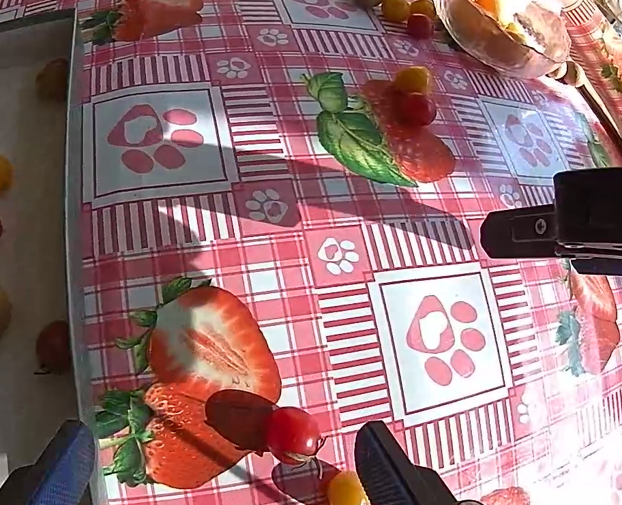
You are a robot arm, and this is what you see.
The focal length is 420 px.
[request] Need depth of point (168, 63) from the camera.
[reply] 22.2 centimeters.
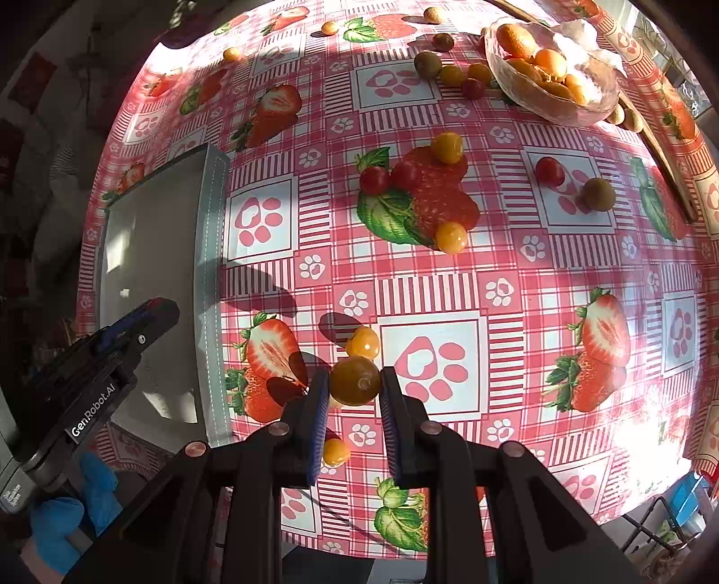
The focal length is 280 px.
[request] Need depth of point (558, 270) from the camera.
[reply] 15.3 centimeters.
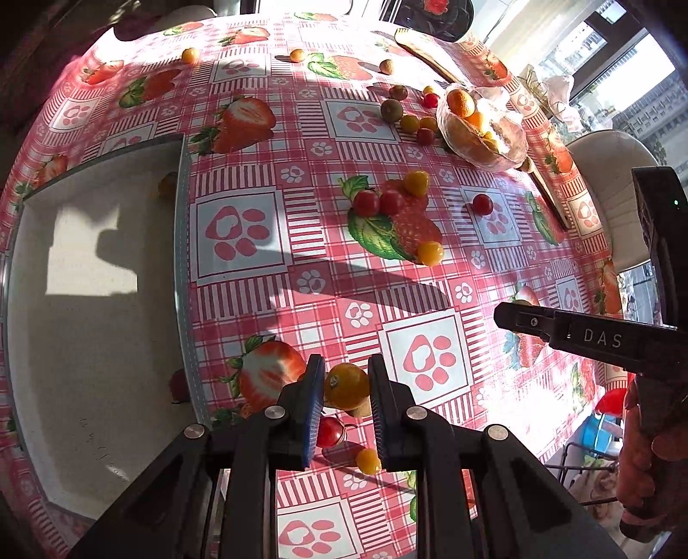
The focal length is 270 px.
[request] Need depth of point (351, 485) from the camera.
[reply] 16.2 centimeters.
